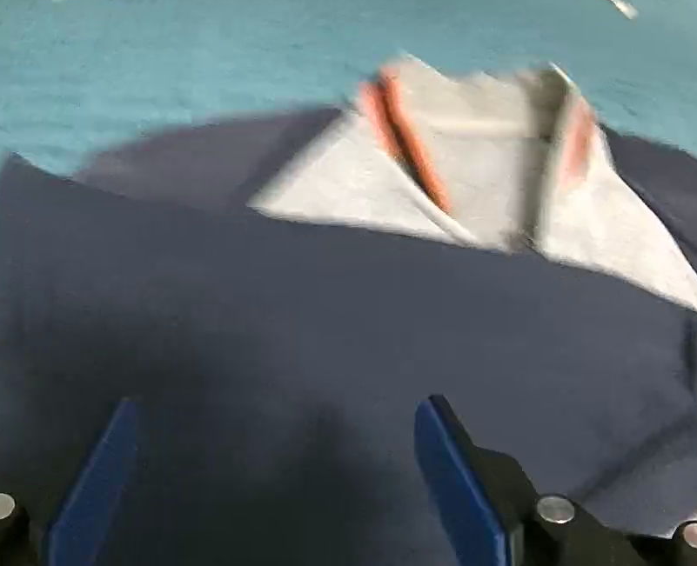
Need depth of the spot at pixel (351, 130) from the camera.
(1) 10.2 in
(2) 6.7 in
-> (1)
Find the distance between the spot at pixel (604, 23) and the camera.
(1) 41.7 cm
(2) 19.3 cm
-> (1)
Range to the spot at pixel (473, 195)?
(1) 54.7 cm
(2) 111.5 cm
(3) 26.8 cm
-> (3)
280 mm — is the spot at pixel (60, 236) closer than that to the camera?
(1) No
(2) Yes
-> (2)
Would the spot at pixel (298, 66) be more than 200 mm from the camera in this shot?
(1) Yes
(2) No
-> (1)
